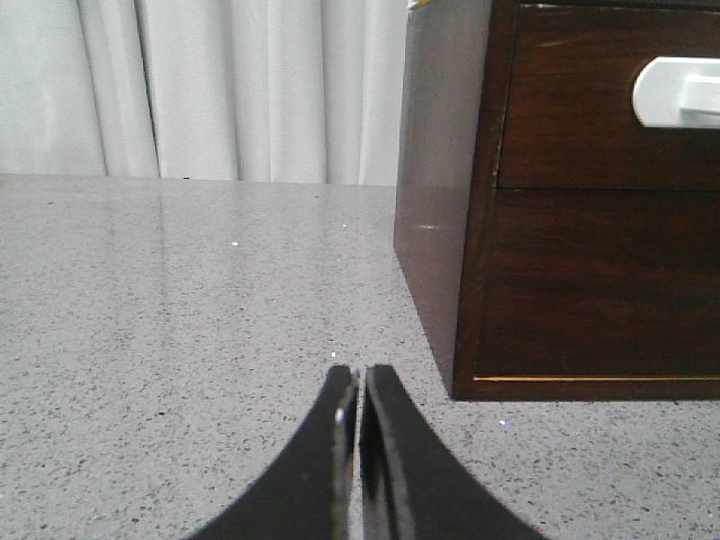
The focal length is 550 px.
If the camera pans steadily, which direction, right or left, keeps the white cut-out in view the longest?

Right

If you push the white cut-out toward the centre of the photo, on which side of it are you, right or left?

Right

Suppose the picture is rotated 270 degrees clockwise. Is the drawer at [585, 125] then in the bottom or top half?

Top

